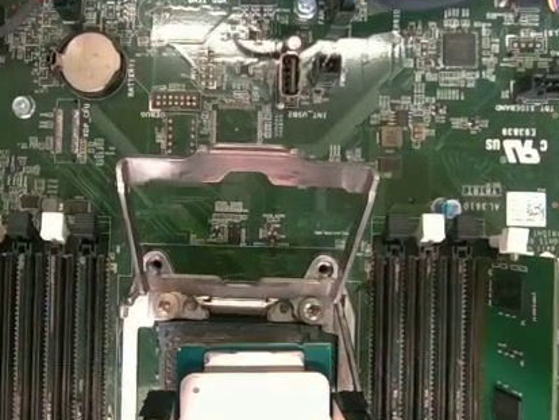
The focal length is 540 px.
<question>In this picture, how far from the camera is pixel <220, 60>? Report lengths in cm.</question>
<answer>17.8 cm.</answer>
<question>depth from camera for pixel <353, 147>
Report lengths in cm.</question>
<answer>18.1 cm.</answer>
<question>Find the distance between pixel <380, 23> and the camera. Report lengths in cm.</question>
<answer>18.3 cm.</answer>
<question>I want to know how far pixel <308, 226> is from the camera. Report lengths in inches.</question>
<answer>7.1 in.</answer>
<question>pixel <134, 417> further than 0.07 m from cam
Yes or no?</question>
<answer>Yes.</answer>
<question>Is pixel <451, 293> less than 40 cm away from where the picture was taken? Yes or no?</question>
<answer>Yes.</answer>
